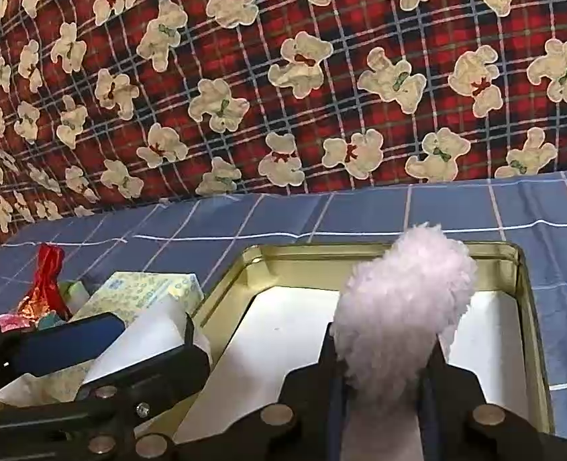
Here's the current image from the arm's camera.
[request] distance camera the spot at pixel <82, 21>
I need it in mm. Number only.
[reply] 442
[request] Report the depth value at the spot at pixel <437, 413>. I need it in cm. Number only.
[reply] 7.5
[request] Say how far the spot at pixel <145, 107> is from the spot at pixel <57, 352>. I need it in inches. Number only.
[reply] 15.7
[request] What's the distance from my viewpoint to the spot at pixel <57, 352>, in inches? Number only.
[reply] 6.3
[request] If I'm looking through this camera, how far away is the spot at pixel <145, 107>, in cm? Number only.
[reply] 49.1
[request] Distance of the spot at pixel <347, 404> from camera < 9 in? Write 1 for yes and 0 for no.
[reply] 1
